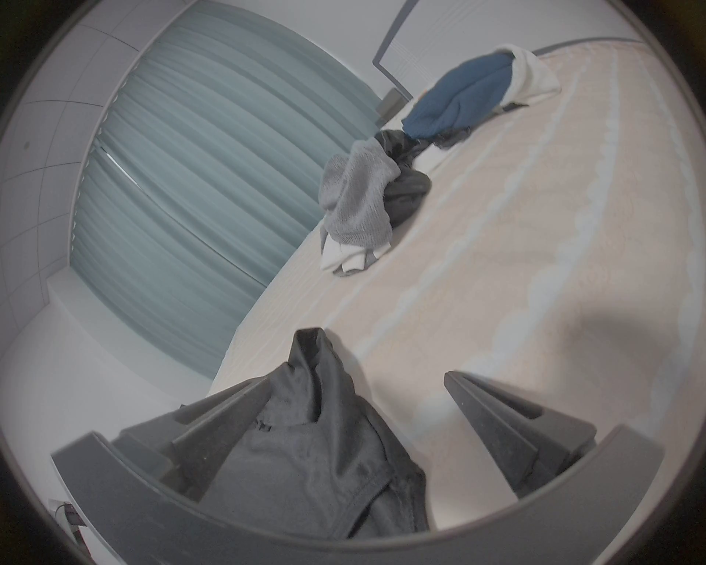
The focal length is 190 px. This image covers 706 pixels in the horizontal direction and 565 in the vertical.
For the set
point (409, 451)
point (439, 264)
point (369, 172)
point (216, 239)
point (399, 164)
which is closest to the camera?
point (409, 451)

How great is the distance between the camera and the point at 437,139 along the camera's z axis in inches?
10.49

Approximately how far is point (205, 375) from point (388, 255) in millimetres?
2703

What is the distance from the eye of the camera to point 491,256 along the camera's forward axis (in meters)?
0.11

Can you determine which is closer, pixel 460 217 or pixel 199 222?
pixel 460 217

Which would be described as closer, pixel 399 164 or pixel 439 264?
pixel 439 264

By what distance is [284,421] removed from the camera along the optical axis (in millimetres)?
140

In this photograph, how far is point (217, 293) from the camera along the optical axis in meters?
1.46

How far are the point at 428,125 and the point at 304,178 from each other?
3.859ft

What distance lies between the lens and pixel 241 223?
126.7cm

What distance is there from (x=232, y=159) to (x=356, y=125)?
93.3 cm

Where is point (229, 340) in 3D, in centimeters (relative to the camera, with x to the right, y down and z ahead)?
(-123.9, 57.8, 167.6)

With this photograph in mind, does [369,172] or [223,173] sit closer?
[369,172]

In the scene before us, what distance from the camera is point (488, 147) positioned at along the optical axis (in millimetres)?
181

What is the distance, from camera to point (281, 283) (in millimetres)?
768

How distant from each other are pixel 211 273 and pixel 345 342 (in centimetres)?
168.4

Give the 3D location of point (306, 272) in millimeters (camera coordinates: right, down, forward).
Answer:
(-121, -28, 494)

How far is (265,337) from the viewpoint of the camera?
1.408 feet

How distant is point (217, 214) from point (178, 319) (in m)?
1.18

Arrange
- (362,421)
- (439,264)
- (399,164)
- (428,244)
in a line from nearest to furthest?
(362,421) → (439,264) → (428,244) → (399,164)

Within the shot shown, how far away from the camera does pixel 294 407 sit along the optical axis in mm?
145

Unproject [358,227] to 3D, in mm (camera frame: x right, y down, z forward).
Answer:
(7, -60, 201)

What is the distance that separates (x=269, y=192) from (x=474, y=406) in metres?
1.49
